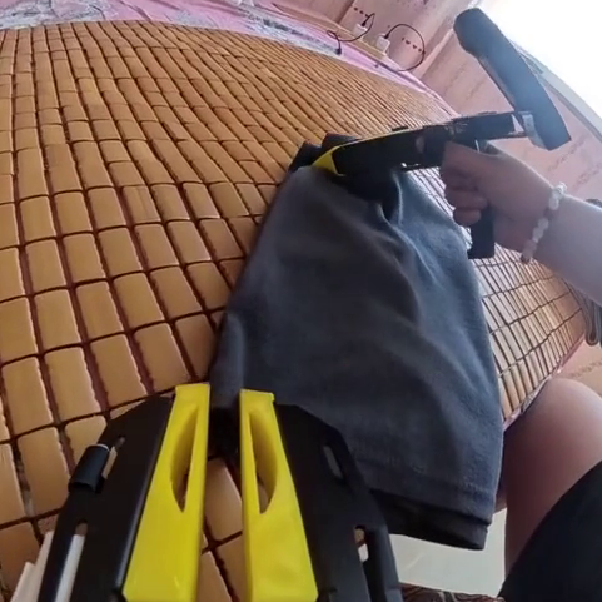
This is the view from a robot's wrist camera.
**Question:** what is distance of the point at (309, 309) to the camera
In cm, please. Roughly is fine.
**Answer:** 23 centimeters

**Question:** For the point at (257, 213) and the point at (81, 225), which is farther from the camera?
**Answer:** The point at (257, 213)

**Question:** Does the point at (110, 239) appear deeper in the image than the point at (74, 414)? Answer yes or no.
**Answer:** Yes

